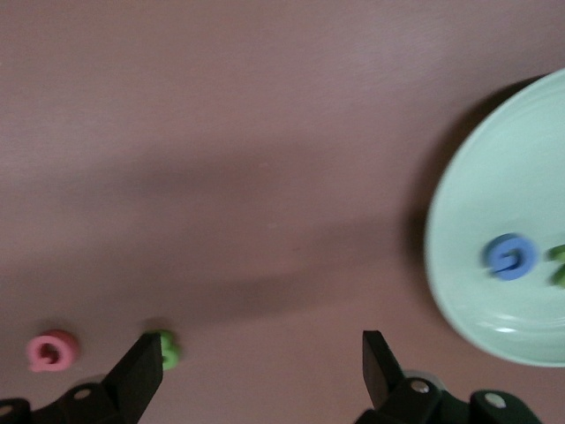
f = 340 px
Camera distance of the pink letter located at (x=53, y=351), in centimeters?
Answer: 27 centimeters
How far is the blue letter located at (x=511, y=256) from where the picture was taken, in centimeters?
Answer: 23 centimeters
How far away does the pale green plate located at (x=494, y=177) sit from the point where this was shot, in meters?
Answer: 0.22 meters
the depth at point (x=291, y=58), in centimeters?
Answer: 21 centimeters
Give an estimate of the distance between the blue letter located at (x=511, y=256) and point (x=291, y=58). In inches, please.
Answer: 8 inches
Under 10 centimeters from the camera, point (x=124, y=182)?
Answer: No
